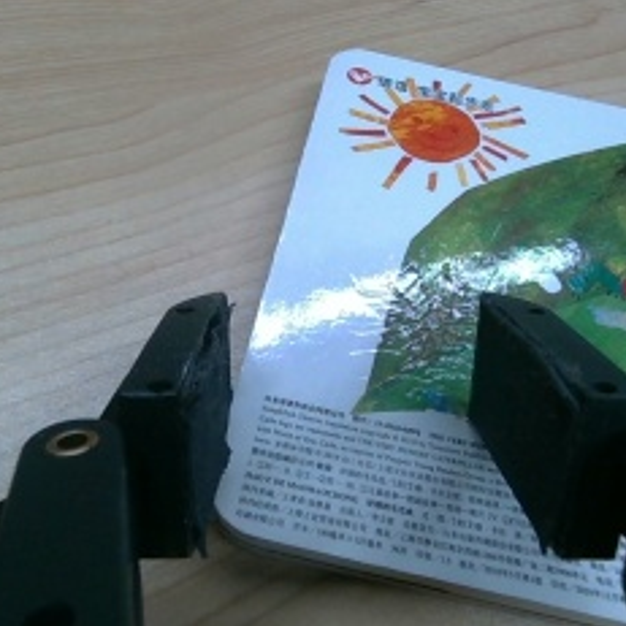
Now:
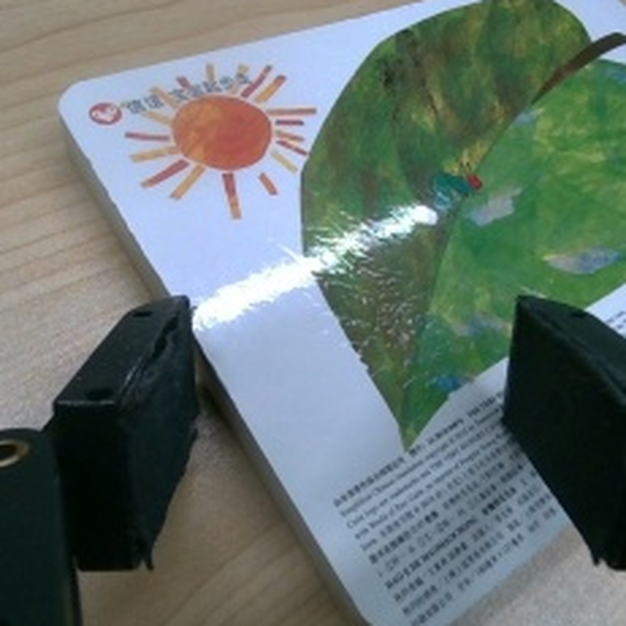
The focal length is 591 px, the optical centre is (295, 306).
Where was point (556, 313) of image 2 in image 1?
on the gripper
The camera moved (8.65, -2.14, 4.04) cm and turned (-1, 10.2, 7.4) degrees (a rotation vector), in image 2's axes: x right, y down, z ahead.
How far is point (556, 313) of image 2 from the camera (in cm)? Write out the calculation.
In image 1: it moves with the camera, so can't triangulate
Depth by eye: about 8.7 cm
